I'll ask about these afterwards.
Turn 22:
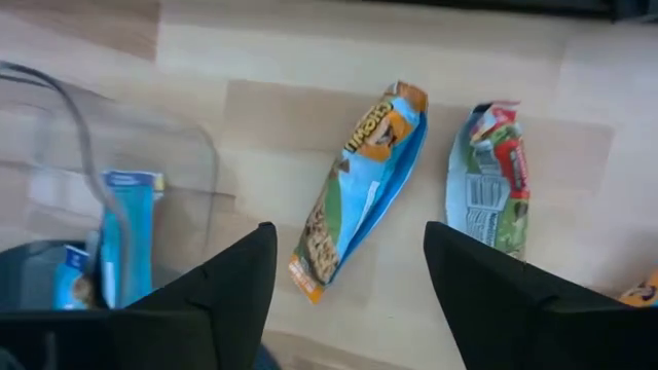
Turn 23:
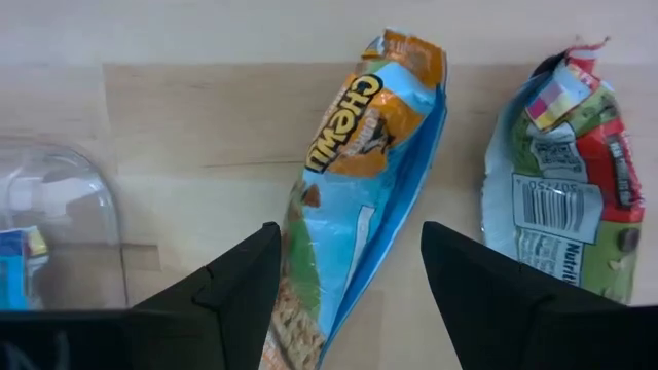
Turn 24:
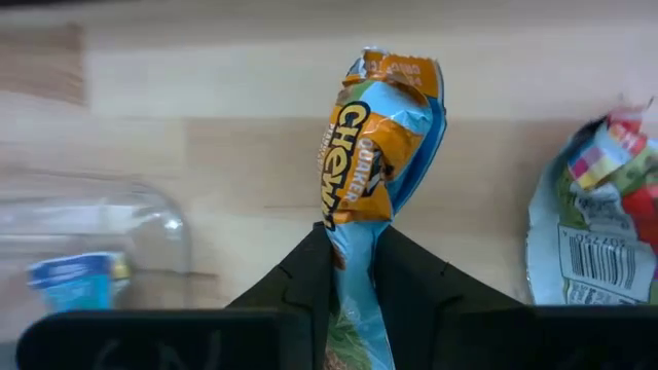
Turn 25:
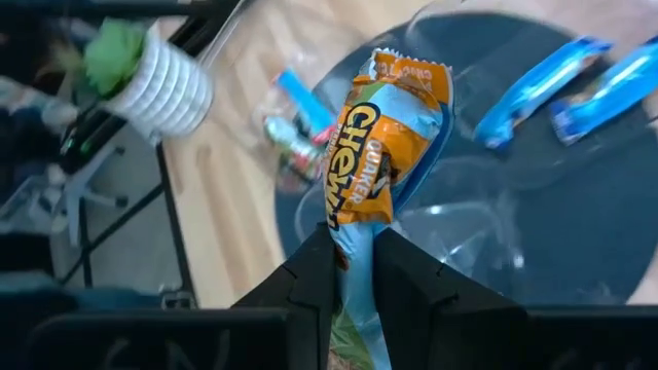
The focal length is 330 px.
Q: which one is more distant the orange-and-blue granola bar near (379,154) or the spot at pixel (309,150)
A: the spot at pixel (309,150)
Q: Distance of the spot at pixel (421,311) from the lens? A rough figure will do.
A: 0.07 m
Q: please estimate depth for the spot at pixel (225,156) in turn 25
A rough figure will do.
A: 0.51 m
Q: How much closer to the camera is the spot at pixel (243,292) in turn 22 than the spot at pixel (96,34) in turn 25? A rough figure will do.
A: 0.39 m
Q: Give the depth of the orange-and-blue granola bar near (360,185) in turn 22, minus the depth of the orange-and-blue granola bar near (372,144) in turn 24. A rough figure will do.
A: 0.10 m
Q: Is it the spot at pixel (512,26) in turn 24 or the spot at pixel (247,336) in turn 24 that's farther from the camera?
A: the spot at pixel (512,26) in turn 24
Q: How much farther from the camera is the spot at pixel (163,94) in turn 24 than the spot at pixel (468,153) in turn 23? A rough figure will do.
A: 0.04 m
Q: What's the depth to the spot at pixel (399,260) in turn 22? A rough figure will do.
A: 0.20 m
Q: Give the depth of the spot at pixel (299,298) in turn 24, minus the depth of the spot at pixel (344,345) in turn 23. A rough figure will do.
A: -0.08 m
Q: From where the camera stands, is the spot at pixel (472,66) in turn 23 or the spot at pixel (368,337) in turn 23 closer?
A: the spot at pixel (472,66) in turn 23
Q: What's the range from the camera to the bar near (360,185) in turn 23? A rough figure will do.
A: 0.11 m
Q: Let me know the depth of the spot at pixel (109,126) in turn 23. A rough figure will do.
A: 0.13 m
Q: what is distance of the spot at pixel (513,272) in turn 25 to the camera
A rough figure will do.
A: 0.29 m
